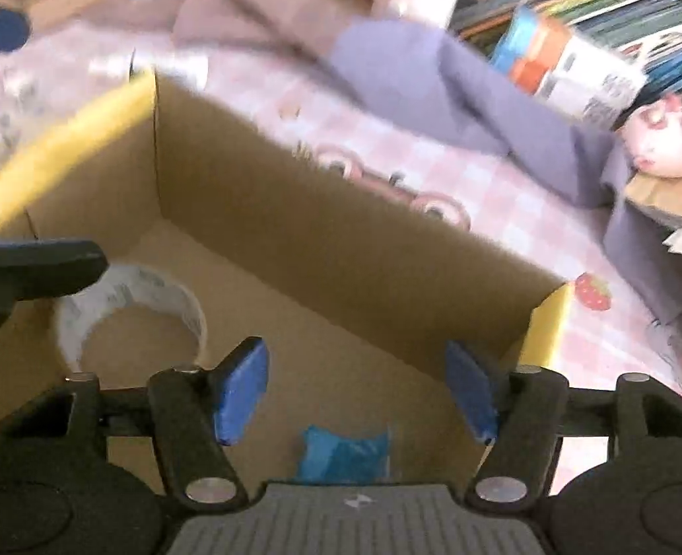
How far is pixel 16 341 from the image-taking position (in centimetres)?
23.5

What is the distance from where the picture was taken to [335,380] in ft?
0.917

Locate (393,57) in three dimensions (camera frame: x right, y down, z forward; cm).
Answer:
(4.7, -19.9, 41.5)

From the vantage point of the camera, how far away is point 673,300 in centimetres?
35.9

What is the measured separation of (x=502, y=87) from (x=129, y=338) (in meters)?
0.385

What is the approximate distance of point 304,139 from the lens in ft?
1.317

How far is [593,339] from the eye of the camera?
33.4 centimetres

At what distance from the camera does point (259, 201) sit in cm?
25.6

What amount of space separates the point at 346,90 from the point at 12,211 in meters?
0.342

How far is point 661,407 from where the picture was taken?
0.075 m

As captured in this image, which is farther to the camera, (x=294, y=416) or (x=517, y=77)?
(x=517, y=77)

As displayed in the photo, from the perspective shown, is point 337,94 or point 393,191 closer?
point 393,191

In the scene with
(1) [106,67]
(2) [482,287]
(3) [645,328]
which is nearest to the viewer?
(2) [482,287]

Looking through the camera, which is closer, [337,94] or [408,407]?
[408,407]

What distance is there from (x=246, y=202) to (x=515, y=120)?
0.954ft

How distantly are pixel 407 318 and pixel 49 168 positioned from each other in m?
0.196

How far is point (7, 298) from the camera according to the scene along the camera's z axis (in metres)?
0.100

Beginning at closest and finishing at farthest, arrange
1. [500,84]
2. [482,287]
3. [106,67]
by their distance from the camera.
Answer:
1. [482,287]
2. [106,67]
3. [500,84]

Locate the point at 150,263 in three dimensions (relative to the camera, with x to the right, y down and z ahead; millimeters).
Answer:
(-123, -7, 302)

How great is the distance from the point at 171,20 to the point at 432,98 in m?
0.296

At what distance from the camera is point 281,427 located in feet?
0.844

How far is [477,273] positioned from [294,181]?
0.095m

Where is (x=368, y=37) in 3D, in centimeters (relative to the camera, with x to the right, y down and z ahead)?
(2.4, -21.7, 41.0)
